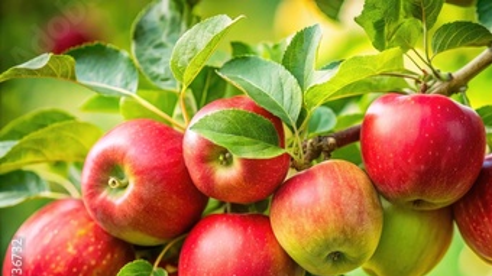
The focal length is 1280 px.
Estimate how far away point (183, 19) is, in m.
0.855
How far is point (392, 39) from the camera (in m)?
0.741
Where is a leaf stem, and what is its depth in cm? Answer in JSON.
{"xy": [159, 110], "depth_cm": 82.3}
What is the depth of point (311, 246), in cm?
72.5
